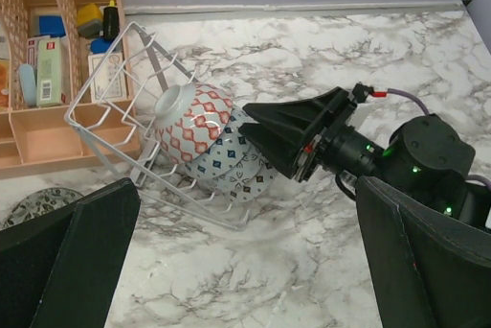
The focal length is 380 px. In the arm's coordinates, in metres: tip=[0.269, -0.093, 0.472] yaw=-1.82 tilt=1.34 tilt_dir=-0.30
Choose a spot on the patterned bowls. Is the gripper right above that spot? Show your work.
Patterned bowls: at (209, 133)
Where the gripper would land: (192, 287)
Error right in the image: about -0.002 m
Error up in the image: about 0.154 m
Image right, in the arm's axes = (cos(yaw), sin(yaw)) = (cos(-1.82), sin(-1.82)) = (-0.247, -0.969)
Image up, in the arm's axes = (-sin(yaw), cos(yaw)) = (0.969, -0.247)
Move = error right * image right + error up * image up = -0.002 * (-0.247, -0.969) + 0.154 * (0.969, -0.247) = (0.150, -0.036) m
New position = tip + move = (0.269, -0.093) + (0.150, -0.036) = (0.419, -0.129) m
Length of the move = sqrt(0.150^2 + (-0.036)^2) = 0.154 m
Lined up (within 0.02 m)? 0.154 >= 0.02, so no
